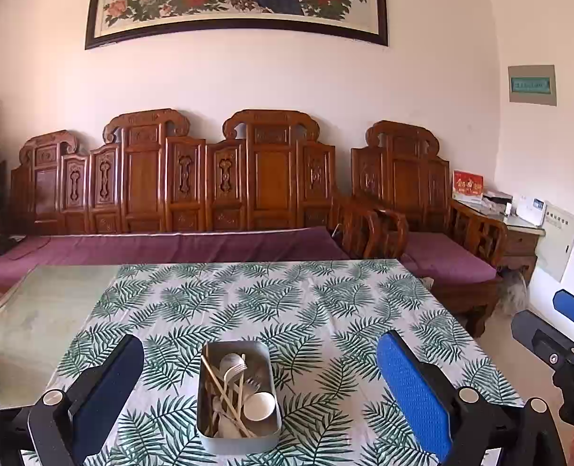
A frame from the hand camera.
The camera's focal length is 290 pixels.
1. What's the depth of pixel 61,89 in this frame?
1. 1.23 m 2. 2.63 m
1.
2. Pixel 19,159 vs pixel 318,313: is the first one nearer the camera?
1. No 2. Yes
1.
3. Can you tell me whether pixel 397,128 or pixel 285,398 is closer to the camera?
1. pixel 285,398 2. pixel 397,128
1.
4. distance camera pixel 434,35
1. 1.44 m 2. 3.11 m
1.
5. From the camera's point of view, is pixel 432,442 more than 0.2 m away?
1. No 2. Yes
1.
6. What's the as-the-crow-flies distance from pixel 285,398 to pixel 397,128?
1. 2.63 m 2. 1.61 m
2.
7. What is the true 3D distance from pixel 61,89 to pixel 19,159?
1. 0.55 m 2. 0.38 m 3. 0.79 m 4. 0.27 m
1.
